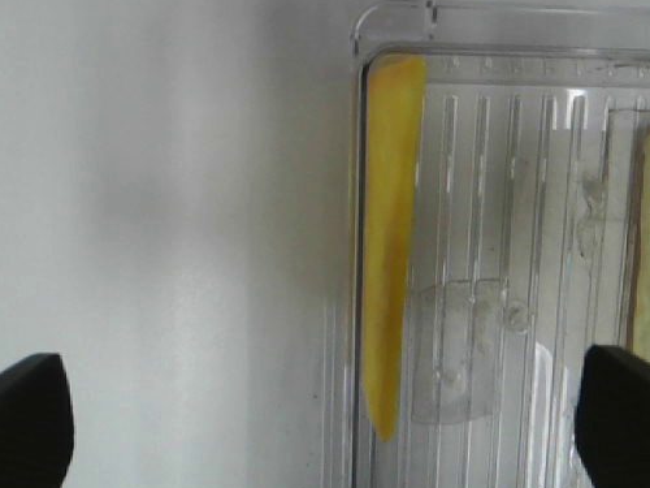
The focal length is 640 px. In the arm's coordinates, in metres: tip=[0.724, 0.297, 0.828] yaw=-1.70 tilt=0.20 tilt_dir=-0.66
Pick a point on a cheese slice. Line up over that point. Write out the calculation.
Cheese slice: at (398, 80)
Going straight down, the gripper lands at: (289, 266)
Offset right in the picture ≈ 0.020 m
Offset up in the picture ≈ 0.059 m
Picture right, in the arm's axes = (cos(yaw), sin(yaw)) = (cos(-1.70), sin(-1.70)) = (-0.129, -0.992)
Picture up, in the arm's axes = (-sin(yaw), cos(yaw)) = (0.992, -0.129)
Move = offset right * picture right + offset up * picture up = 0.020 * (-0.129, -0.992) + 0.059 * (0.992, -0.129) = (0.056, -0.027) m
Target = tip + move = (0.724, 0.297) + (0.056, -0.027) = (0.780, 0.270) m
Distance to move = sqrt(0.056^2 + (-0.027)^2) = 0.062 m
Lined up before moving (within 0.02 m)? 0.062 >= 0.02, so no
